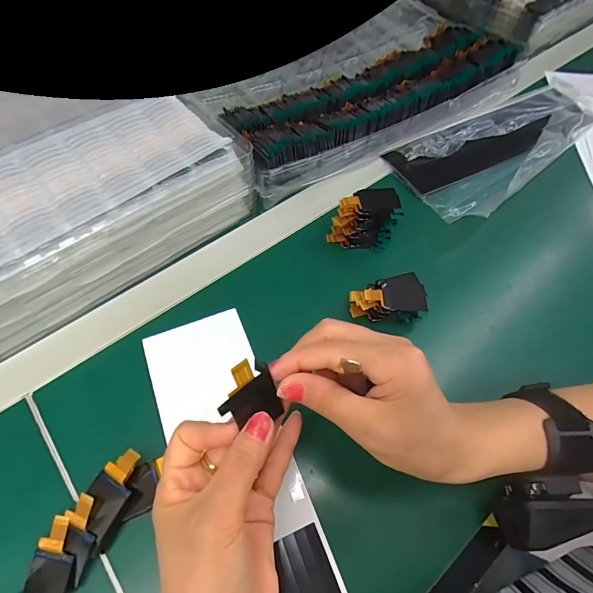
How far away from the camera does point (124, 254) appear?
32.4 centimetres

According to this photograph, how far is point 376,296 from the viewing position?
31.6 centimetres

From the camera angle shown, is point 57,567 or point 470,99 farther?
point 470,99

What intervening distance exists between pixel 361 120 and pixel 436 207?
4.99 inches

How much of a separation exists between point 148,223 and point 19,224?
9.3cm

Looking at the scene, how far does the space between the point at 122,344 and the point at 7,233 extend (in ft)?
0.390

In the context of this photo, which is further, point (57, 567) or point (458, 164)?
point (458, 164)

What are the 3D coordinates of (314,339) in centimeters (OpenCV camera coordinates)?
(1.0, 2.5, 21.7)

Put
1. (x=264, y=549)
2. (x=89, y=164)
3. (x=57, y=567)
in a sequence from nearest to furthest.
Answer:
(x=264, y=549)
(x=57, y=567)
(x=89, y=164)

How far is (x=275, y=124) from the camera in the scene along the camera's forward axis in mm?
407

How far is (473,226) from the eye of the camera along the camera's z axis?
41.1 centimetres

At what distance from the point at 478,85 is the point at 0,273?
1.867 feet

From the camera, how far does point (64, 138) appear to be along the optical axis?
34.1 centimetres

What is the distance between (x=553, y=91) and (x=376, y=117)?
1.038ft

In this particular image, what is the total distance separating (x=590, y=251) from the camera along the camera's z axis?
1.407 feet

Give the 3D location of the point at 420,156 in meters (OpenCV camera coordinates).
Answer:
(0.149, -0.167, 0.446)

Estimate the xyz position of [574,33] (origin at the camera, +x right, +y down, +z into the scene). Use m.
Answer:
(0.481, -0.455, 0.646)

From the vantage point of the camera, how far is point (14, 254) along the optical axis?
276 millimetres

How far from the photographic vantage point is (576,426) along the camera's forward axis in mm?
229

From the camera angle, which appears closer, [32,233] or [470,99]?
[32,233]

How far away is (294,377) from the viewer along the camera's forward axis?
0.197 meters

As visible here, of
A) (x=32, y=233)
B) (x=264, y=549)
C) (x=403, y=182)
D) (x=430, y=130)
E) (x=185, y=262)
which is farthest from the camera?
(x=430, y=130)

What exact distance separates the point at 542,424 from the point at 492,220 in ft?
0.855
